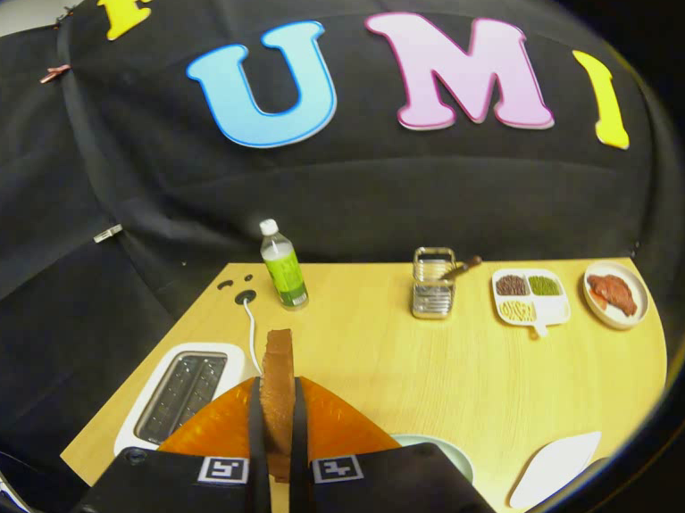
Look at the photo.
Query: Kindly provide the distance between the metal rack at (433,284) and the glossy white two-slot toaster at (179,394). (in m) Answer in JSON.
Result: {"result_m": 0.434}
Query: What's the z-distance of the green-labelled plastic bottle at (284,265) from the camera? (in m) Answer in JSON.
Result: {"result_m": 0.538}
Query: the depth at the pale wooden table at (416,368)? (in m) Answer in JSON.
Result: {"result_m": 0.424}
